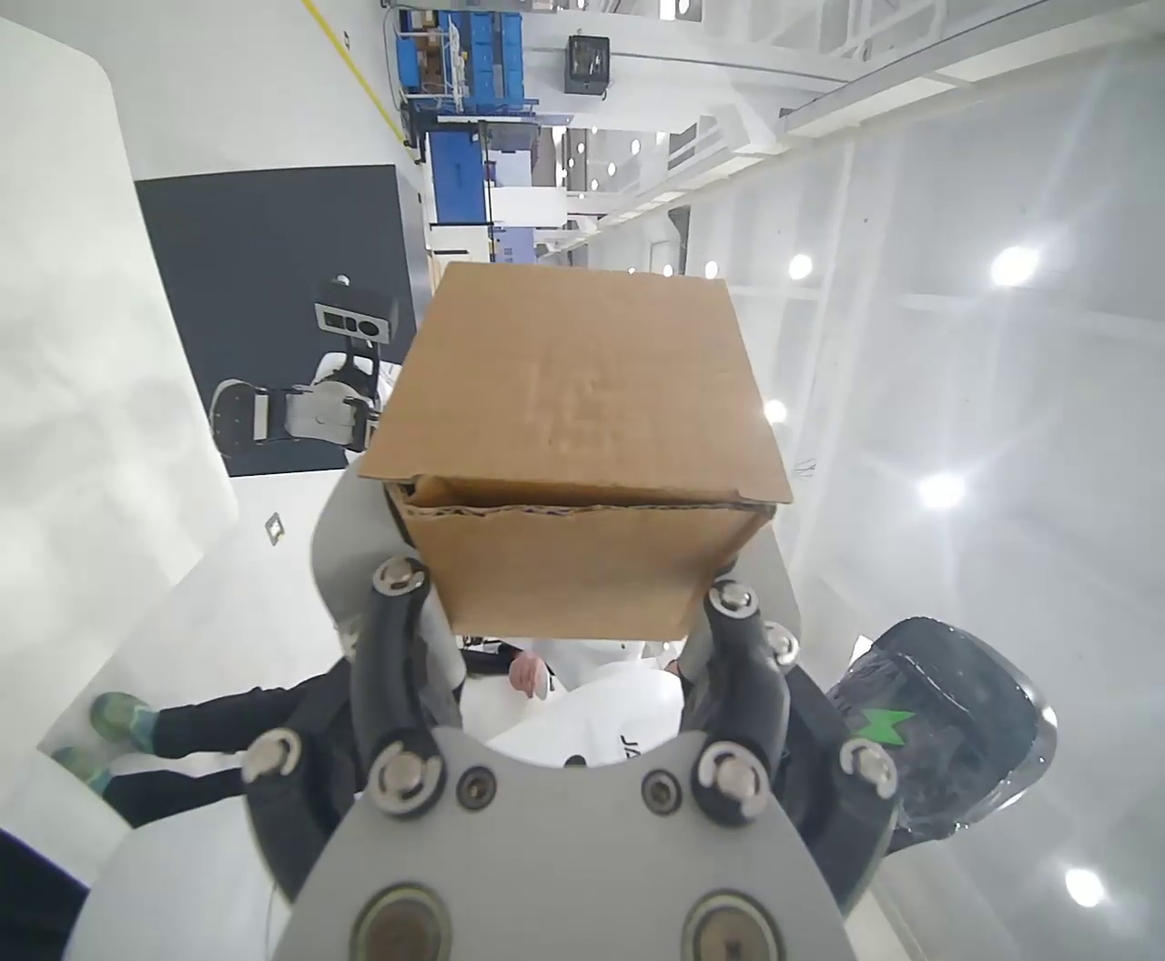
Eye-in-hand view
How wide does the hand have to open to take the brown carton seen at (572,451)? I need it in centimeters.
7.9 cm, roughly.
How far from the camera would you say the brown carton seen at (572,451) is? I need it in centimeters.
Somewhere near 8.2 cm.
